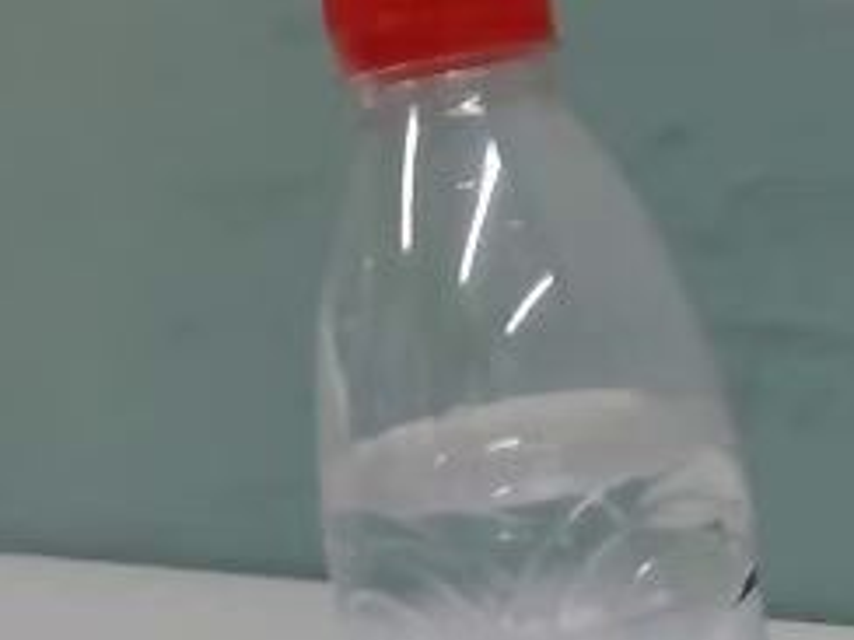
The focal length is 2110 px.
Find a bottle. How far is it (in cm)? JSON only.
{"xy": [537, 491], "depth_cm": 29.7}
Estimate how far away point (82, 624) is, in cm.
86.8
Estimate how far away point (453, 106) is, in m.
0.300
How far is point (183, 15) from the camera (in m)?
0.796
